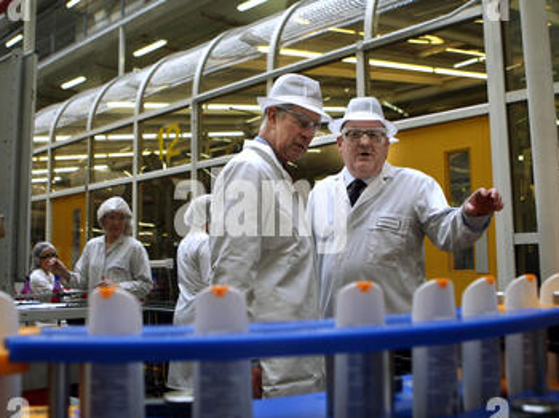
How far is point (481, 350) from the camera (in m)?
0.984
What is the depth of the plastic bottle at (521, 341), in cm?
102.9
